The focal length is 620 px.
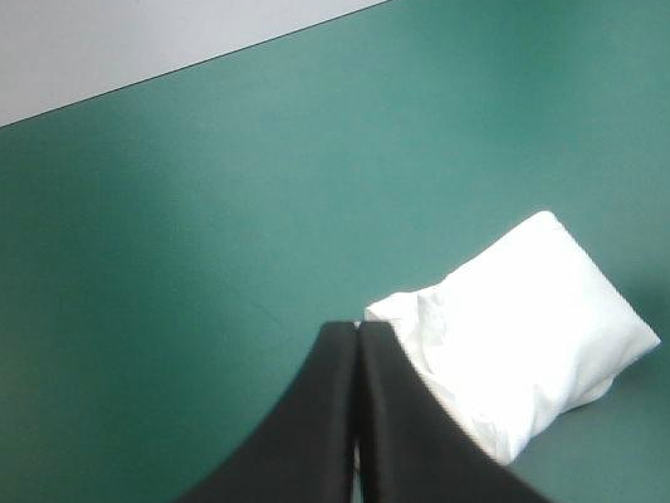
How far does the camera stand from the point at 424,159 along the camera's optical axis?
0.597 m

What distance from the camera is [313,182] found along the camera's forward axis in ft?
1.947

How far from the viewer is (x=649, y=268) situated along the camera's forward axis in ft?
1.735

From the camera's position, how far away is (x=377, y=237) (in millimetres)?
562

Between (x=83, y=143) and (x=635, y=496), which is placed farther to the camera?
(x=83, y=143)

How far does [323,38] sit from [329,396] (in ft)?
2.109

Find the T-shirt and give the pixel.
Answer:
[524, 333]

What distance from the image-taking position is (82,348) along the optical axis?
0.534 m

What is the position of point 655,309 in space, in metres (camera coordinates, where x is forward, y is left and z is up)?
(0.513, -0.264, -0.048)

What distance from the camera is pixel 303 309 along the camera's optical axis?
53.5 centimetres

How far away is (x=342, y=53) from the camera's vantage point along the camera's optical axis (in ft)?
2.188

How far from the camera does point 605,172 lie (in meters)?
0.576

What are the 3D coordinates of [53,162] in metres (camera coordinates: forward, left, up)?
(0.625, 0.278, 0.089)

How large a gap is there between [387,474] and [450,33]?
0.668 metres

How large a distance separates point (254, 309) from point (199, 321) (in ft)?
0.154

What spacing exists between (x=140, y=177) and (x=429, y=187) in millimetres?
280

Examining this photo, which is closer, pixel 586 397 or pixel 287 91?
pixel 586 397
